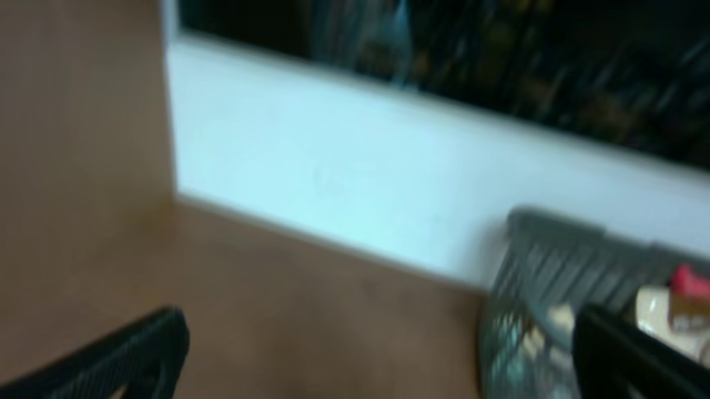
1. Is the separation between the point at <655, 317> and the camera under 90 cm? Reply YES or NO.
YES.
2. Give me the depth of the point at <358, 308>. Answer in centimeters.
About 72.9 cm.
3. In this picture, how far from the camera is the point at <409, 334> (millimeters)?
Maybe 700 mm.
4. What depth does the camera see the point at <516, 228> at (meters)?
Looks like 0.568 m.
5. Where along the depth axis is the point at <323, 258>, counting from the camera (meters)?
The depth is 0.830 m.
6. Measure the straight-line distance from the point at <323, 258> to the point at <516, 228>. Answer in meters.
About 0.431 m apart.
